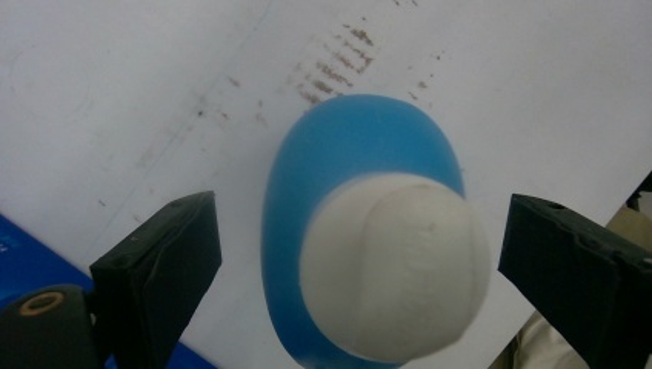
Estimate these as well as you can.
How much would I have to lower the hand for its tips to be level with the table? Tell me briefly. The tips are 0.129 meters up.
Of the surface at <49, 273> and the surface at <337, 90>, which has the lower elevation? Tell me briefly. It's the surface at <337, 90>.
